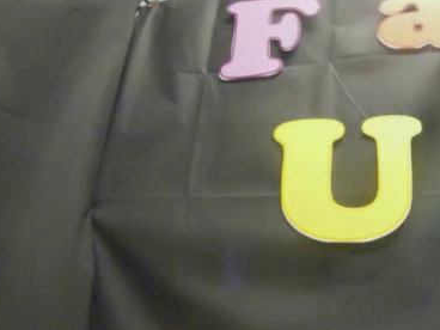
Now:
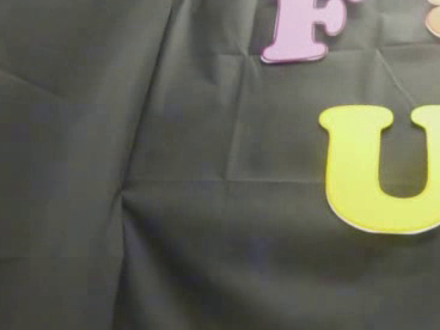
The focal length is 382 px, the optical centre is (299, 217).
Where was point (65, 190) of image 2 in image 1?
[36, 210]
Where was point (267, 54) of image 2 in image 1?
[224, 71]
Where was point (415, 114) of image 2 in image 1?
[366, 125]
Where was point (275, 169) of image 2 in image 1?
[234, 183]
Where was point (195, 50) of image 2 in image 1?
[157, 70]
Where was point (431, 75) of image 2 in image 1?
[382, 86]
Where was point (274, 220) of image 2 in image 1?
[233, 233]
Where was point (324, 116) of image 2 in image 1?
[279, 131]
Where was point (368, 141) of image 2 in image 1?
[321, 154]
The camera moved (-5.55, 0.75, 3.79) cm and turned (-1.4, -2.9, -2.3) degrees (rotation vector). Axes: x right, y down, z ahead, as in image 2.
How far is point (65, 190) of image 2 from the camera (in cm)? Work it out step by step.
Match in image 1: (36, 210)
Lens distortion: too large to triangulate
Estimated depth ≈ 72.5 cm
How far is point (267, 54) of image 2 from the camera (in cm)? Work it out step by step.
Match in image 1: (224, 71)
Lens distortion: too large to triangulate
Estimated depth ≈ 97.9 cm
